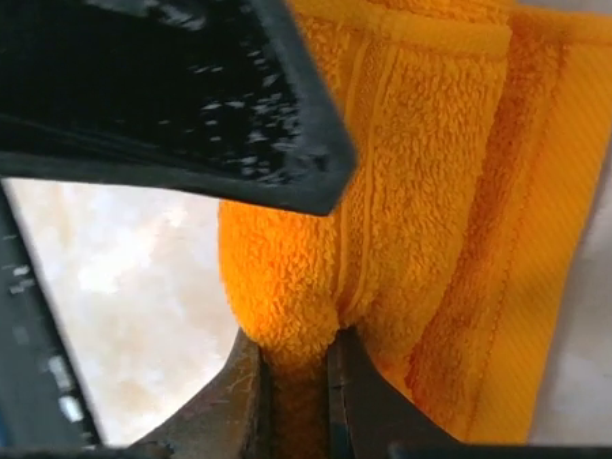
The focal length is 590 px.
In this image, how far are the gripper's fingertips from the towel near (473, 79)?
Approximately 72 millimeters.
